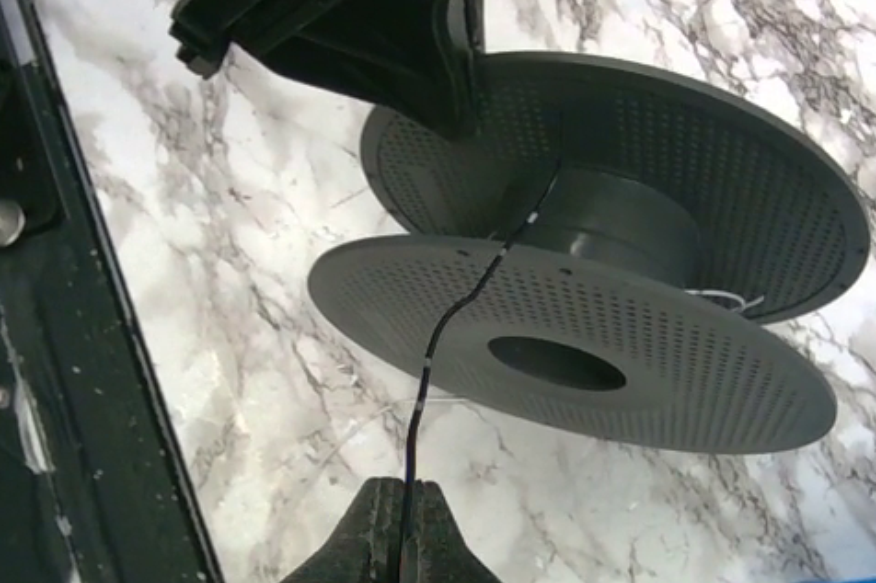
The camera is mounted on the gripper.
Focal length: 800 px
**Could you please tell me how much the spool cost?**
I'm sorry, but the photo doesn't show what the spool cost, so I can't tell.

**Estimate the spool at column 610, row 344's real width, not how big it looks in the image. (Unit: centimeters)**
18.7

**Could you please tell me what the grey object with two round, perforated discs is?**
An empty-looking spool

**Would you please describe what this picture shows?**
A dark grey spool with perforated flanges lies on a white marble-patterned surface, with a thin black cable running in front of it, dark gripper parts at the top and bottom, and a worn dark object along the left edge.

